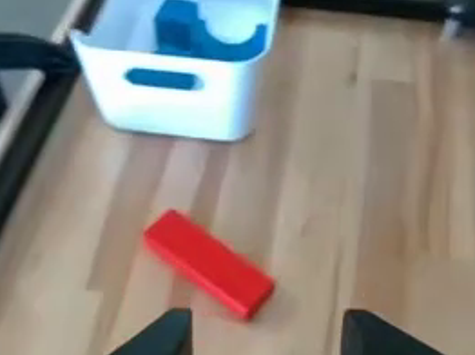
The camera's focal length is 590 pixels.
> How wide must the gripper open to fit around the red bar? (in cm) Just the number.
3.1
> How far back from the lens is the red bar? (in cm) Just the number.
37.6
